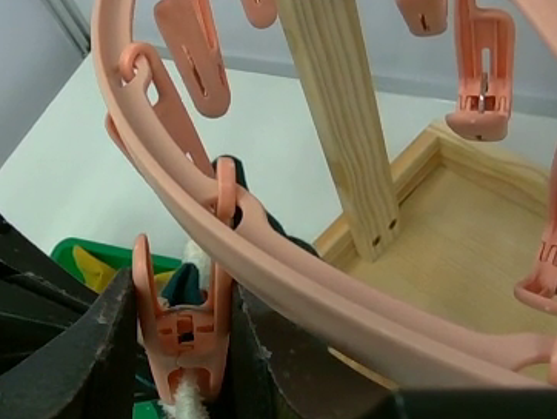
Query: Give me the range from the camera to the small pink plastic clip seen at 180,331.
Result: 139mm.
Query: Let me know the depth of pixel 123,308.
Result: 116mm.
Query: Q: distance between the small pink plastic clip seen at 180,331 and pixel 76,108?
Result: 765mm.
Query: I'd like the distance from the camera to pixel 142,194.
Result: 708mm.
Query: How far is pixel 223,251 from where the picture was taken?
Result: 113mm.
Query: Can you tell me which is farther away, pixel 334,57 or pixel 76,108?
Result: Pixel 76,108.
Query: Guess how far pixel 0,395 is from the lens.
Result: 73mm.
